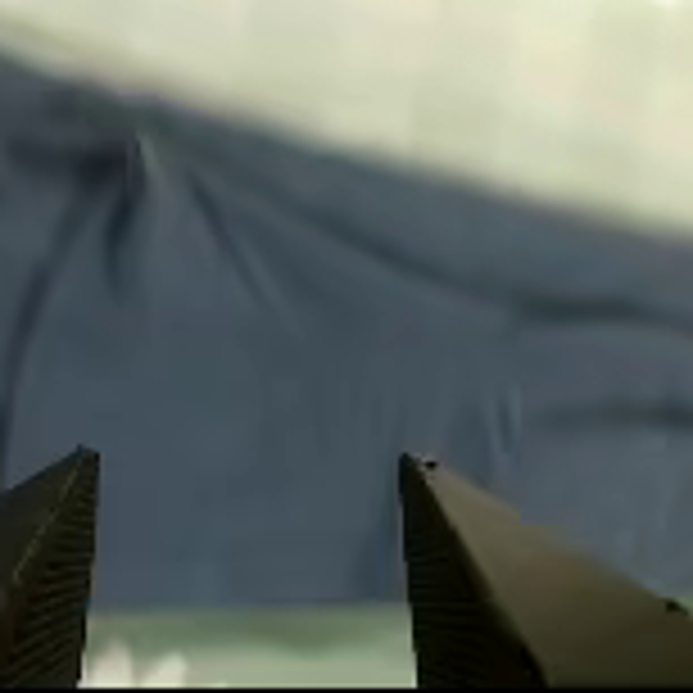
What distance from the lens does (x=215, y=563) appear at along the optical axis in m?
0.354

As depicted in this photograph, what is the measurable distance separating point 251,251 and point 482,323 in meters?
0.101

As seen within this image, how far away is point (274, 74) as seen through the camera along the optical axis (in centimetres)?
37.0

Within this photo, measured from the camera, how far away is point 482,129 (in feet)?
1.372

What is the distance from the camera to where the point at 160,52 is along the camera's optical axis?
348 millimetres

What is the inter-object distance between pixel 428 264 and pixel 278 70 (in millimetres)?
90

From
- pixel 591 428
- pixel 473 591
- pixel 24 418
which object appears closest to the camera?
pixel 473 591

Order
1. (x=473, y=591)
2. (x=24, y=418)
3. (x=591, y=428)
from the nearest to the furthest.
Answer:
(x=473, y=591), (x=24, y=418), (x=591, y=428)

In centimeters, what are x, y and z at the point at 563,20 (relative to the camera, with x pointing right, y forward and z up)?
(8.7, 44.2, 13.1)

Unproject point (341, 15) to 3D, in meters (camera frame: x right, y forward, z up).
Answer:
(-0.002, 0.385, 0.118)

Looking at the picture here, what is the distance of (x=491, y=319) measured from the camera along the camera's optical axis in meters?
0.420

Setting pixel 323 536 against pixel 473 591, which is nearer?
pixel 473 591

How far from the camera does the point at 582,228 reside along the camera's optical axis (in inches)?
17.51

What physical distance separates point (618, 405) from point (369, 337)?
4.92 inches

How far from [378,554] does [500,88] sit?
0.602 ft

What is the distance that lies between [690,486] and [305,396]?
19.5 cm

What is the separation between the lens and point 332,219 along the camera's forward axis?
383 mm

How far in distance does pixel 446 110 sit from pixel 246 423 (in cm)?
14.2

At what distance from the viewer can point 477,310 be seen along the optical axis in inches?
16.39

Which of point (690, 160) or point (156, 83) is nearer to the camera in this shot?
point (156, 83)

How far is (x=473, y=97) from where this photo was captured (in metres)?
0.416

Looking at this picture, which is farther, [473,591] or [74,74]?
[74,74]

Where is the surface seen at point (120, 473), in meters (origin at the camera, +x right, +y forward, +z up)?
(-0.071, 0.338, -0.040)
